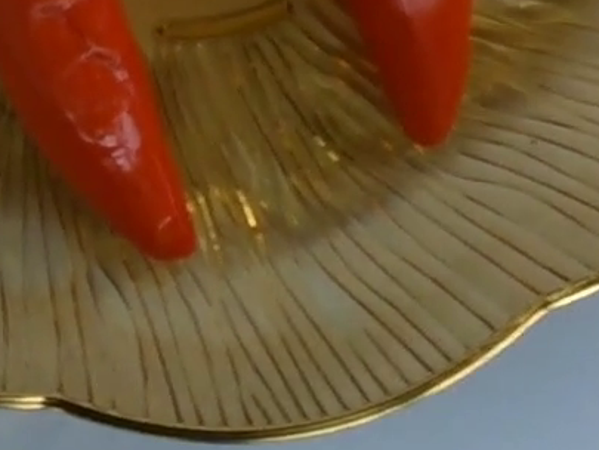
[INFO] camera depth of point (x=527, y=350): 12 inches
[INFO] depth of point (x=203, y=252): 11 inches
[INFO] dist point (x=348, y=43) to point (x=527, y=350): 3 inches
